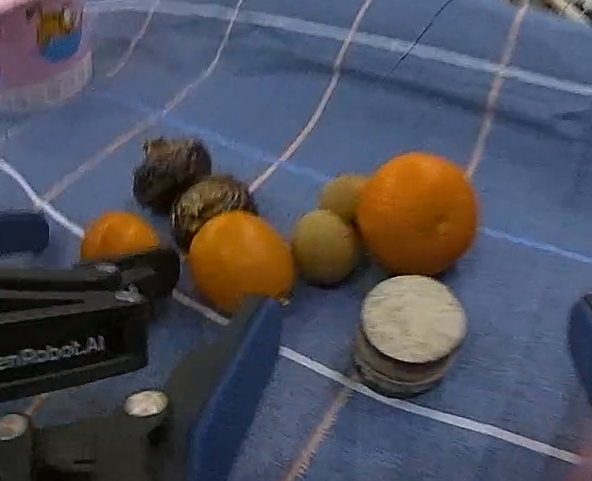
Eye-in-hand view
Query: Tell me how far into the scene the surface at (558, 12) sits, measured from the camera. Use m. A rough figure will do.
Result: I'd say 1.48 m.
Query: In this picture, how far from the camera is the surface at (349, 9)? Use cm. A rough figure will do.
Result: About 28 cm from the camera.
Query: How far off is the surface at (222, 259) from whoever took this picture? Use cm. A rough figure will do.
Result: It's about 18 cm away.
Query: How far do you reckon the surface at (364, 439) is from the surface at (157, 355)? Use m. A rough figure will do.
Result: Roughly 0.08 m.
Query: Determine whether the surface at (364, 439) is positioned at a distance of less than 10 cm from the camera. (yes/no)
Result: no
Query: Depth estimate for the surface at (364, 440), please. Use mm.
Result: It's roughly 151 mm from the lens.
